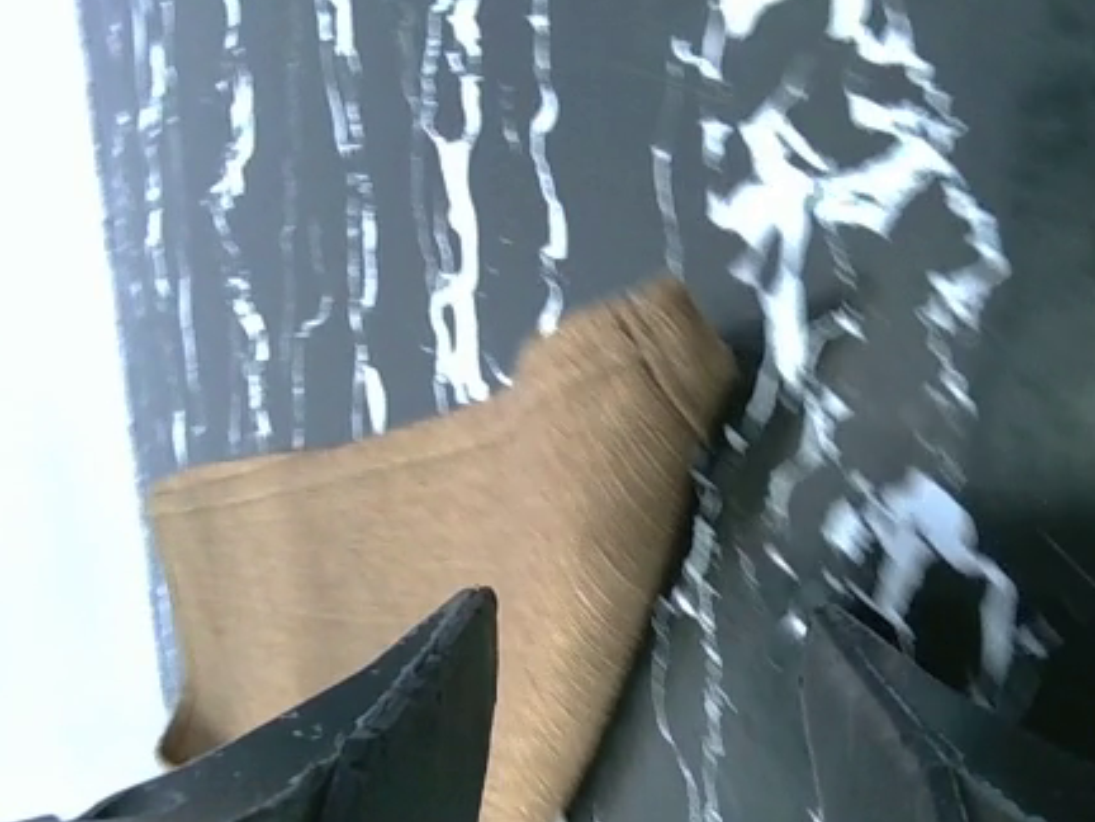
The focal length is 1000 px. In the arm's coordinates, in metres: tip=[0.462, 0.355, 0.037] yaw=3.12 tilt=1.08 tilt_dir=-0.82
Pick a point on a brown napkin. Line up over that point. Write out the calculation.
Brown napkin: at (548, 493)
Spot straight below the gripper: (753, 594)
Gap right in the image ≈ -0.029 m
Gap up in the image ≈ 0.015 m
Image right, in the arm's axes = (cos(yaw), sin(yaw)) = (cos(3.12), sin(3.12)) = (-1.000, 0.022)
Image up, in the arm's axes = (-sin(yaw), cos(yaw)) = (-0.022, -1.000)
Move = gap right × image right + gap up × image up = -0.029 × (-1.000, 0.022) + 0.015 × (-0.022, -1.000) = (0.029, -0.016) m
Goal = tip + move = (0.462, 0.355) + (0.029, -0.016) = (0.491, 0.339) m
Distance to move = √(0.029² + (-0.016)²) = 0.033 m
Lined up before the move (within 0.02 m)? 0.033 ≥ 0.02, so no
